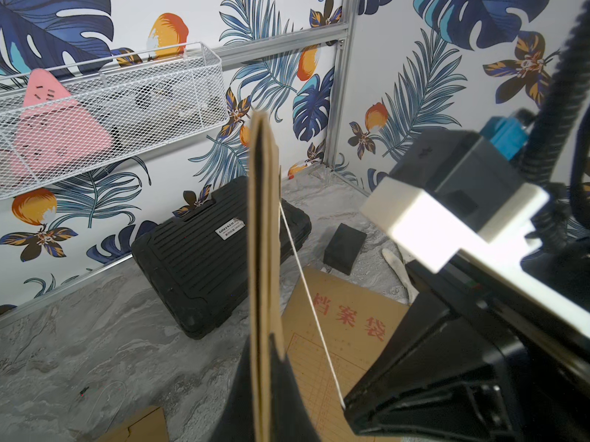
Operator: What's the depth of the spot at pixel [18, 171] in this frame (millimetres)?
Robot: 287 millimetres
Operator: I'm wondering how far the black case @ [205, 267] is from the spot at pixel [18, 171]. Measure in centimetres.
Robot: 32.3 centimetres
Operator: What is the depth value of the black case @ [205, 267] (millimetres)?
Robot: 507 millimetres
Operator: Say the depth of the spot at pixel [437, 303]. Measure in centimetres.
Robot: 15.1 centimetres
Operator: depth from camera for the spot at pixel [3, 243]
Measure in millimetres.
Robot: 428 millimetres
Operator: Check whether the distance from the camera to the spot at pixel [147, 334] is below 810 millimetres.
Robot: yes
